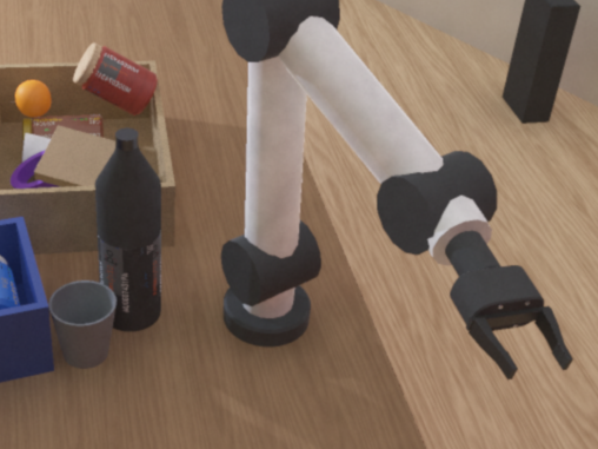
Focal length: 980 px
**Question:** Out of the jar seen at <115, 79> and the cup seen at <84, 309>, which is closer in?
**Answer:** the cup

**Question:** Distance from camera to the point at <445, 339>: does it exceed 2 metres? True or false?
**Answer:** true

**Question:** I need the actual distance from the cup seen at <84, 309> to the jar seen at <115, 79>, not the on-screen one. Give it in m. No need to be exact.
**Answer:** 0.5 metres

**Question:** Can you tell how far the point at <569, 335> is from the camera, in m? No need to be exact.
**Answer:** 2.7 metres

**Question:** whats closer to the camera the point at <431, 270> or the point at <442, 165>
**Answer:** the point at <442, 165>

**Question:** The point at <458, 286> further away than the point at <298, 192>? True or false?
**Answer:** false

**Question:** What's the range from the camera to the point at <111, 126>, in m? No need to be exact.
**Answer:** 1.8 metres

**Question:** Next, the distance between the point at <298, 192> and the point at <569, 335>. Give it in m. No need to be exact.
**Answer:** 1.6 metres

